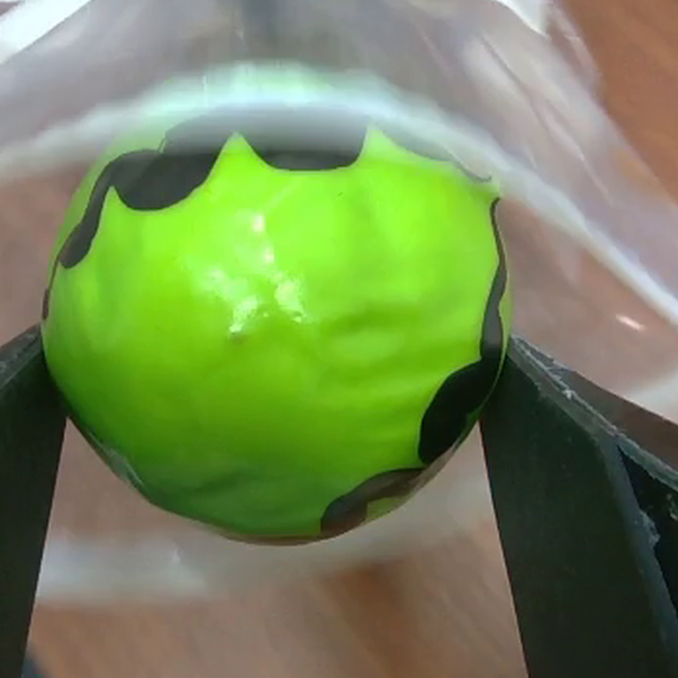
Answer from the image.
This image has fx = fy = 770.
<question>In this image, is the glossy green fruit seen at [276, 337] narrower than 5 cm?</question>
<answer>nope</answer>
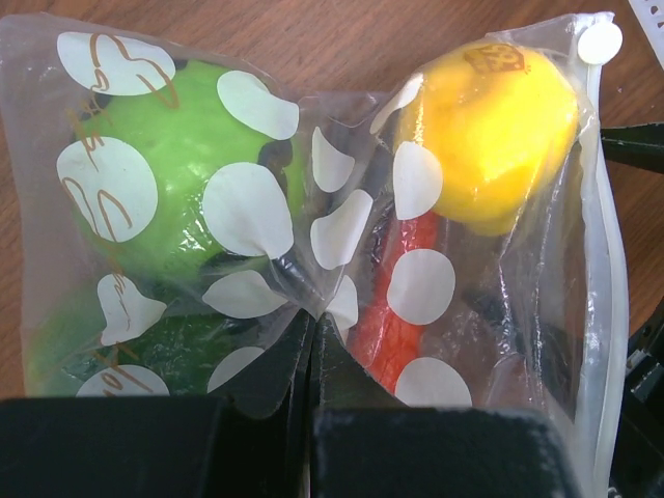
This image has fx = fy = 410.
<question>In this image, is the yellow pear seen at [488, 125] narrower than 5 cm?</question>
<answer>nope</answer>
